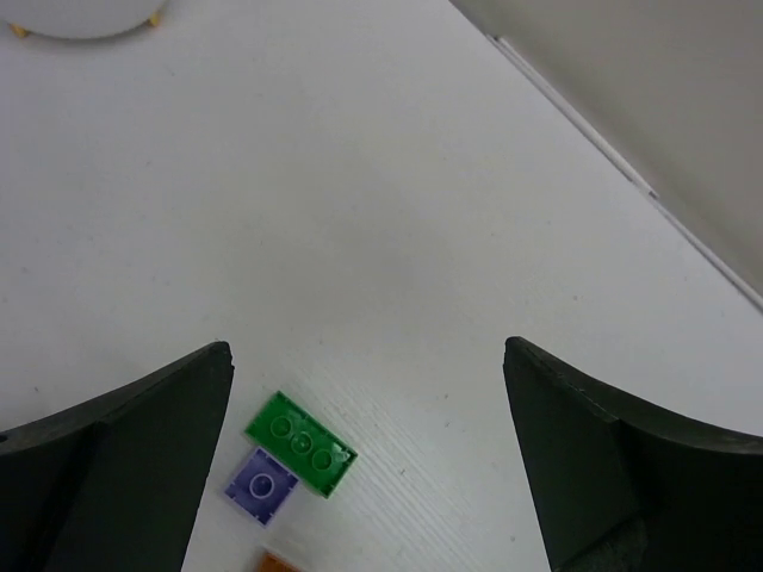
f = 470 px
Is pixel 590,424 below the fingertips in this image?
yes

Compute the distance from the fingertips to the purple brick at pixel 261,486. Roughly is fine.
0.16 meters

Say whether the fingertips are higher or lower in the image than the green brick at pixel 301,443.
higher

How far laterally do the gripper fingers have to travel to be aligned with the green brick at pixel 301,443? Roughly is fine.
0.04 meters to the left

